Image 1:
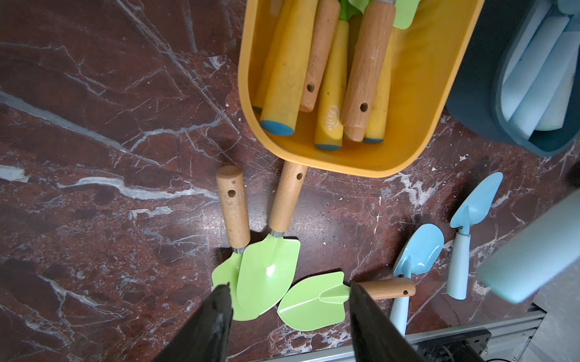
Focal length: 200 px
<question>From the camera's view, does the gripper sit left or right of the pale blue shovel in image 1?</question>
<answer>left</answer>
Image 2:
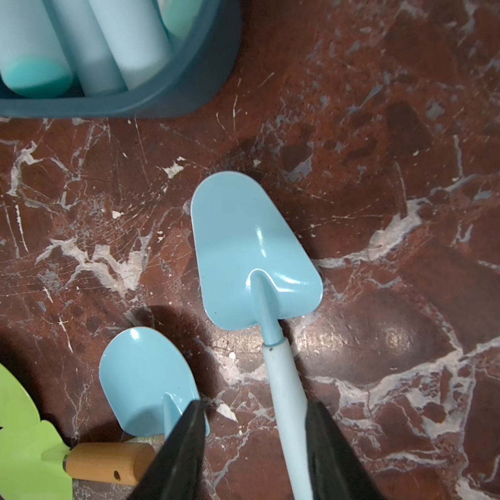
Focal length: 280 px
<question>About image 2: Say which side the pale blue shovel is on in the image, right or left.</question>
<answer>left</answer>
